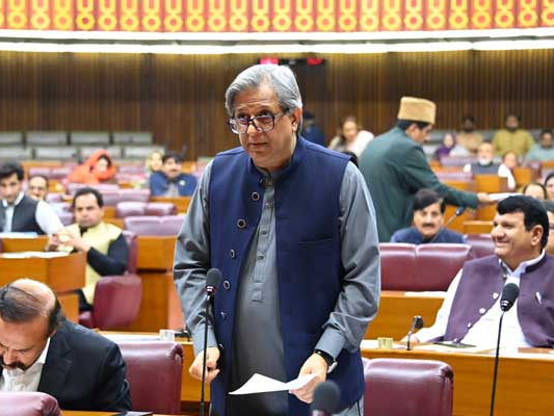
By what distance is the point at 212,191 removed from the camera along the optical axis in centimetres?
297

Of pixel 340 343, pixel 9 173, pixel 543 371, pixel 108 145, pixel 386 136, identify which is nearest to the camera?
pixel 340 343

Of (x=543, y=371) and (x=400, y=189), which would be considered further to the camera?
(x=400, y=189)

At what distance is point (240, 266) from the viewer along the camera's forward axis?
2.87 m

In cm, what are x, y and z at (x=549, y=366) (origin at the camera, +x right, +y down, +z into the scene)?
(95, 56, 420)

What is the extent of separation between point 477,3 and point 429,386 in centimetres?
1584

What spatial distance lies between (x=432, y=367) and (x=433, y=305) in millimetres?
2384

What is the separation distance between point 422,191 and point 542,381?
3048 millimetres

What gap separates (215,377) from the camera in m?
2.89

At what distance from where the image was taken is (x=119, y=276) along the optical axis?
7826mm

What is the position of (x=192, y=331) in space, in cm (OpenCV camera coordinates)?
(-20, 30, 290)

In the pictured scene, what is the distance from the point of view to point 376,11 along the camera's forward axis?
18986 millimetres

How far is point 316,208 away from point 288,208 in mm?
68

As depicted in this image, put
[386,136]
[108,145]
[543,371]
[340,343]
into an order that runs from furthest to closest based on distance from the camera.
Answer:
[108,145] → [386,136] → [543,371] → [340,343]

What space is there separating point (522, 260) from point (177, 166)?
28.4 ft

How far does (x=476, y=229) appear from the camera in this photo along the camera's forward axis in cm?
912

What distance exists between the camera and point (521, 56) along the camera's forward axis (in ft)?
68.7

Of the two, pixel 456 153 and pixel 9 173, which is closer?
pixel 9 173

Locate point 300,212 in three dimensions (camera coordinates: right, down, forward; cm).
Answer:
(6, 1, 284)

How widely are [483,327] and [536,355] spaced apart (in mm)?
508

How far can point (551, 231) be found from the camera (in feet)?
18.2

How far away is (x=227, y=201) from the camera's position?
2926 millimetres

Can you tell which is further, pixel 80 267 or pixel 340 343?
pixel 80 267
